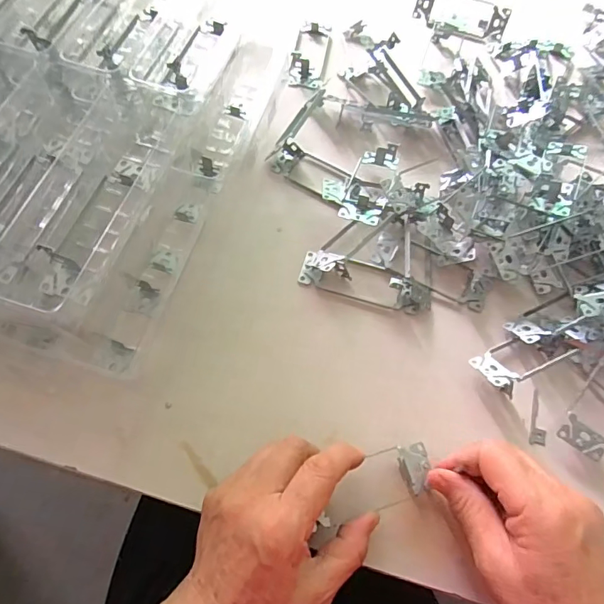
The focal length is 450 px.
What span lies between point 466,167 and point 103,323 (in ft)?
1.090

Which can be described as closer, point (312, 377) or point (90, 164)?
point (90, 164)

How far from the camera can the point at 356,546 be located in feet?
0.948

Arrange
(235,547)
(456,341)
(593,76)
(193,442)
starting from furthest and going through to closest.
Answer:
(593,76)
(456,341)
(193,442)
(235,547)

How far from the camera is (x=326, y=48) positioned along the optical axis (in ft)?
1.647

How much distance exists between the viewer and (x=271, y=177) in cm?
43.3

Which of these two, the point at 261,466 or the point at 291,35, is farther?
the point at 291,35

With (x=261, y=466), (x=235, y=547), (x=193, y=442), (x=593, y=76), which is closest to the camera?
(x=235, y=547)

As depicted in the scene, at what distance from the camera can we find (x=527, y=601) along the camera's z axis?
245mm

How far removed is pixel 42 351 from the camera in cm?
33.6

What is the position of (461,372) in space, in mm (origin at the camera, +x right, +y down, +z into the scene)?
(130, 57, 369)

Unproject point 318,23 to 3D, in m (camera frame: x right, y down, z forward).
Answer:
(0.018, -0.312, 0.509)

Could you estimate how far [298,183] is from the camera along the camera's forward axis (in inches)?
17.22

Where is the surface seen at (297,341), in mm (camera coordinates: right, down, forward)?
(-4, 32, 370)

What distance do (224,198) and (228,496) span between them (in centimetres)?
24.2

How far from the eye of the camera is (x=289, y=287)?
1.274 feet

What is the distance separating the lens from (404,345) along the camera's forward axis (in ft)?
1.235

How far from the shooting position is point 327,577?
27.5cm

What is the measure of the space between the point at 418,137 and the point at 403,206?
0.113 metres

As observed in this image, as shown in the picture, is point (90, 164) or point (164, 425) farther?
point (164, 425)

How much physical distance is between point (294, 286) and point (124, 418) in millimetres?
169

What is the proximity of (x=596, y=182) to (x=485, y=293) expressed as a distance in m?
0.147

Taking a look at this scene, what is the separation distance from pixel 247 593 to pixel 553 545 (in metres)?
0.168
